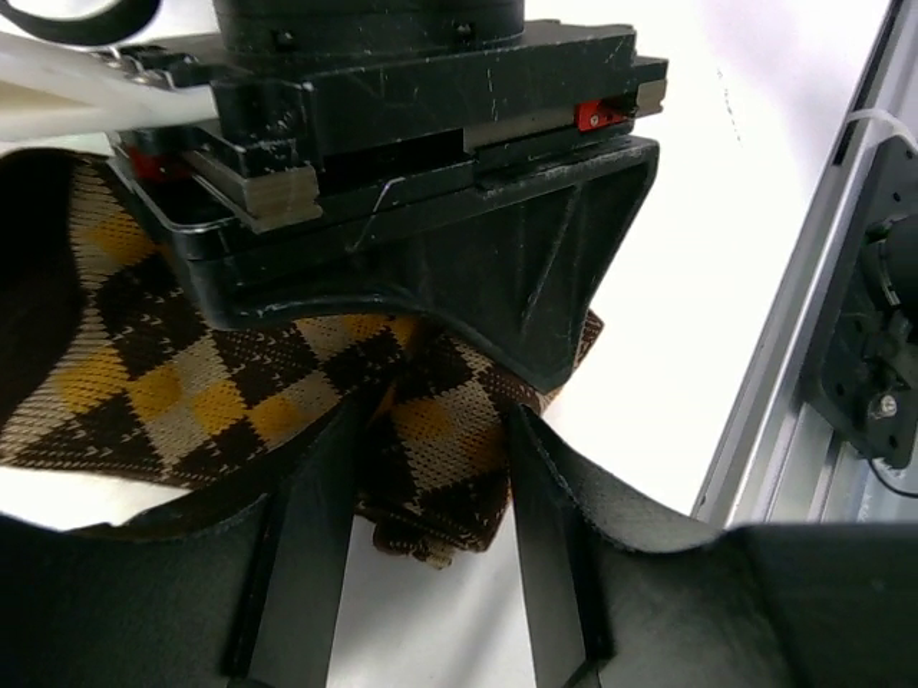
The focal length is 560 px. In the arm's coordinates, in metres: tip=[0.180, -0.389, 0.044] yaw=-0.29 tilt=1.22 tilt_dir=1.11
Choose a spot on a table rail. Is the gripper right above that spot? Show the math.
Table rail: at (803, 359)
Spot straight below the gripper: (434, 414)
Offset right in the picture ~ 0.199 m
Offset up in the picture ~ 0.049 m
Picture right, in the arm's axes = (cos(yaw), sin(yaw)) = (cos(-0.29), sin(-0.29)) = (0.958, -0.286)
Picture up, in the arm's axes = (-sin(yaw), cos(yaw)) = (0.286, 0.958)
Move = offset right * picture right + offset up * picture up = 0.199 * (0.958, -0.286) + 0.049 * (0.286, 0.958) = (0.205, -0.010) m
Target = tip + move = (0.180, -0.389) + (0.205, -0.010) = (0.385, -0.399) m
Distance to move = sqrt(0.205**2 + (-0.010)**2) = 0.205 m
Lined up (within 0.02 m)? 0.205 >= 0.02, so no
